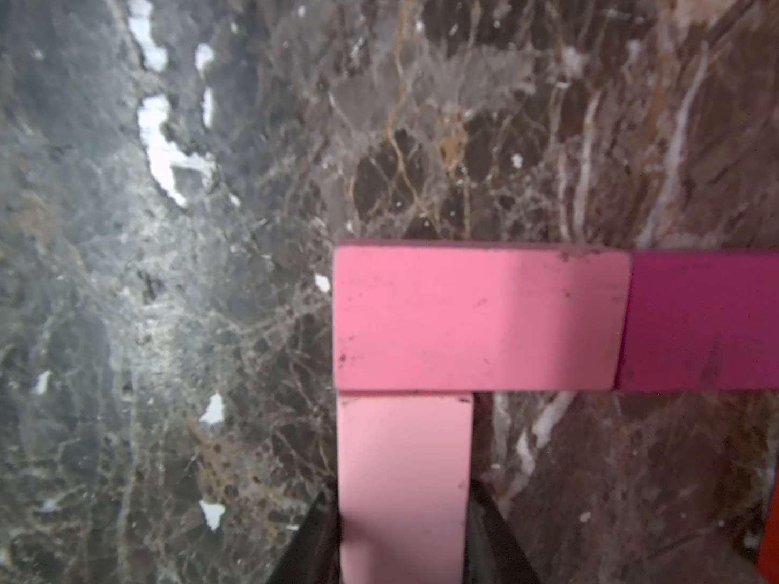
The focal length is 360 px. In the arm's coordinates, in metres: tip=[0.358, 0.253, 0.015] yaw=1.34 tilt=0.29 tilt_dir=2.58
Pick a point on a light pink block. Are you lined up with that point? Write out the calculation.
Light pink block: at (405, 480)
Going straight down, the gripper lands at: (401, 498)
Gap right in the image ≈ 0.000 m
Gap up in the image ≈ 0.014 m
Image right, in the arm's axes = (cos(yaw), sin(yaw)) = (cos(1.34), sin(1.34)) = (0.229, 0.973)
Image up, in the arm's axes = (-sin(yaw), cos(yaw)) = (-0.973, 0.229)
Move = gap right × image right + gap up × image up = 0.000 × (0.229, 0.973) + 0.014 × (-0.973, 0.229) = (-0.014, 0.003) m
Target = tip + move = (0.358, 0.253) + (-0.014, 0.003) = (0.344, 0.256) m
Distance to move = √((-0.014)² + 0.003²) = 0.014 m
Lined up (within 0.02 m)? 0.014 < 0.02, so yes
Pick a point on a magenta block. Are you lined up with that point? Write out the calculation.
Magenta block: at (758, 322)
Going straight down, the gripper lands at: (401, 498)
Gap right in the image ≈ 0.075 m
Gap up in the image ≈ 0.048 m
Image right, in the arm's axes = (cos(yaw), sin(yaw)) = (cos(1.34), sin(1.34)) = (0.229, 0.973)
Image up, in the arm's axes = (-sin(yaw), cos(yaw)) = (-0.973, 0.229)
Move = gap right × image right + gap up × image up = 0.075 × (0.229, 0.973) + 0.048 × (-0.973, 0.229) = (-0.030, 0.084) m
Target = tip + move = (0.358, 0.253) + (-0.030, 0.084) = (0.328, 0.337) m
Distance to move = √((-0.030)² + 0.084²) = 0.089 m
Lined up (within 0.02 m)? 0.089 ≥ 0.02, so no
